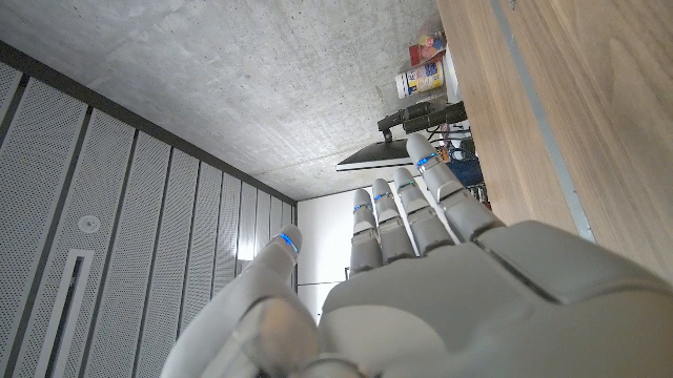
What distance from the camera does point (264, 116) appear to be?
1.383m

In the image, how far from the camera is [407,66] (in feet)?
3.692

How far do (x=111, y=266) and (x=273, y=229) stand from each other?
1.247 m

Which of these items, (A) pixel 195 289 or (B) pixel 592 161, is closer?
(B) pixel 592 161

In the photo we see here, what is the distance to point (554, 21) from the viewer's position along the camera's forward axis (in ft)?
0.662

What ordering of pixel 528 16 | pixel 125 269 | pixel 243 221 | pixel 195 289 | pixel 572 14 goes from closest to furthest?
1. pixel 572 14
2. pixel 528 16
3. pixel 125 269
4. pixel 195 289
5. pixel 243 221

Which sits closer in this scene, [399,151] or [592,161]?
[592,161]

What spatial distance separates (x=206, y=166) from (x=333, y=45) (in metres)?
1.205

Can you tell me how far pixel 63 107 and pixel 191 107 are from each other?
495 mm

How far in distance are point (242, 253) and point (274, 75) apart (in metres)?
1.284

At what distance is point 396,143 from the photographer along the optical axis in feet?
3.463

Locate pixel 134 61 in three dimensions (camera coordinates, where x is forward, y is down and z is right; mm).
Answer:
(1020, -561, -891)

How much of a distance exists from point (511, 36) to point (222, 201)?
6.045 feet

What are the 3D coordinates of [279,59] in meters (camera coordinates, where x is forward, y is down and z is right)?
(1.051, -0.587, -0.264)

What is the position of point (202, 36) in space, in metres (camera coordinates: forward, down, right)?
(0.940, -0.610, -0.545)

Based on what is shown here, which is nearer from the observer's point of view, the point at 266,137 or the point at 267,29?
the point at 267,29

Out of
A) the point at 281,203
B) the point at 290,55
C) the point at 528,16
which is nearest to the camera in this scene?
the point at 528,16

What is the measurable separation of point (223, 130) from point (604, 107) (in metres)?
1.650

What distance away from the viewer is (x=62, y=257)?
0.968 metres

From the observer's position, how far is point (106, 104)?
119.3 cm

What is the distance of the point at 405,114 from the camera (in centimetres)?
85.8

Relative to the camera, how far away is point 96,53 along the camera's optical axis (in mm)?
979

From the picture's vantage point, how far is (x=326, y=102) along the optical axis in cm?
130.8
